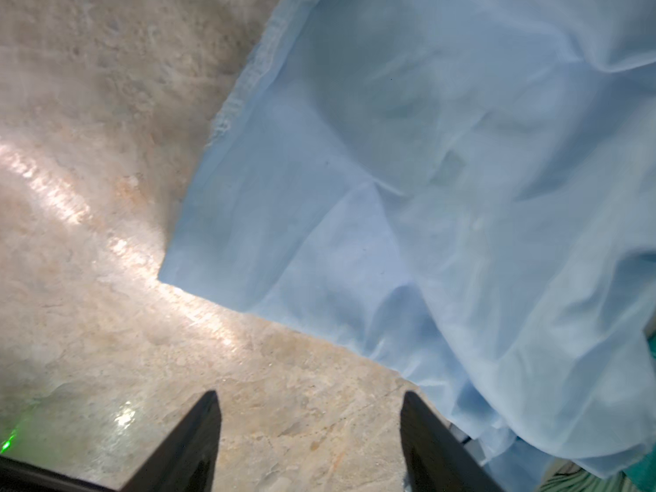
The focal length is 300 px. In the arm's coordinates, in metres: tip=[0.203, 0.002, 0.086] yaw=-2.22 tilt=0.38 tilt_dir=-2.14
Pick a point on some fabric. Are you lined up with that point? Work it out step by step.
Fabric: pixel (443, 201)
Going straight down, the gripper lands at: (251, 271)
Error right in the picture: about 0.113 m
Error up in the picture: about 0.030 m
Picture right, in the arm's axes = (cos(yaw), sin(yaw)) = (cos(-2.22), sin(-2.22)) = (-0.605, -0.797)
Picture up, in the arm's axes = (-sin(yaw), cos(yaw)) = (0.797, -0.605)
Move = error right * picture right + error up * picture up = 0.113 * (-0.605, -0.797) + 0.030 * (0.797, -0.605) = (-0.044, -0.108) m
Goal = tip + move = (0.203, 0.002) + (-0.044, -0.108) = (0.159, -0.106) m
Distance to move = sqrt((-0.044)^2 + (-0.108)^2) = 0.117 m
Lined up (within 0.02 m)? 0.117 >= 0.02, so no
